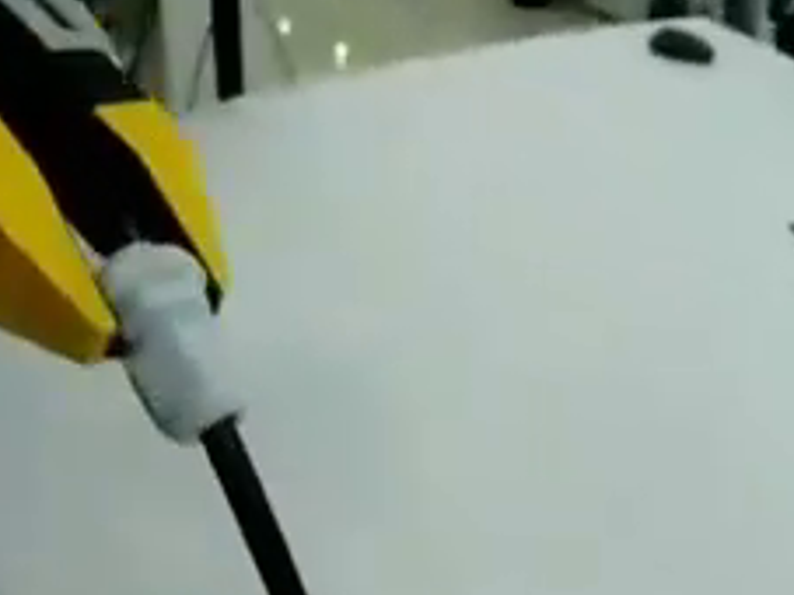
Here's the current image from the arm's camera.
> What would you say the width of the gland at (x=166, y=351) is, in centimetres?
1.6 centimetres
